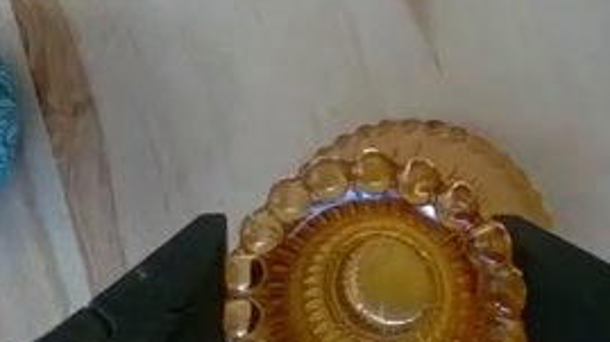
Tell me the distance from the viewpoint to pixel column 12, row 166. 21.9 cm.
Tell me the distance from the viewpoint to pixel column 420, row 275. 9.5 cm.
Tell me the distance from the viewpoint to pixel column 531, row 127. 20.5 cm.
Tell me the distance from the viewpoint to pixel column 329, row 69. 21.2 cm.
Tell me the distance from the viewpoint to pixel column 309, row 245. 9.6 cm.
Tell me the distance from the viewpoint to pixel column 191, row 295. 8.1 cm.
